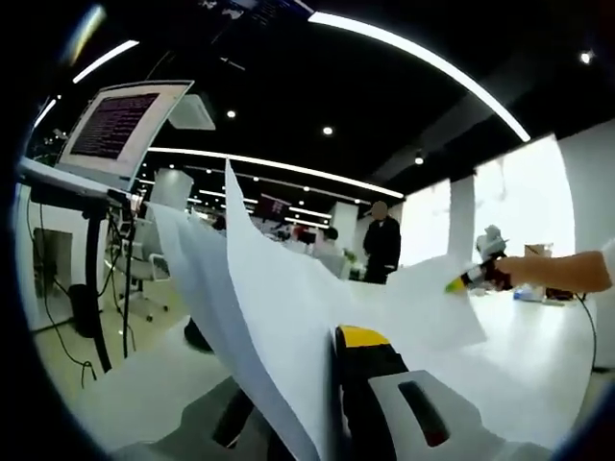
I need to know: is the surface at 448,211 nearer the camera than the surface at 476,216 is? (Y/N)
N

How much further from the camera does the surface at 409,222 appear to be than the surface at 494,173 in feet?
About 7.8 feet

How much distance separates the camera from the surface at 190,105 in feet?
About 6.4 feet

please estimate depth for the surface at 444,186
Report lengths in feet.
About 11.6 feet

Is the surface at 431,250 more distant from the camera than 15 feet? (Y/N)
N

How far is the surface at 448,211 away from the surface at 431,250 in feet?
About 2.7 feet

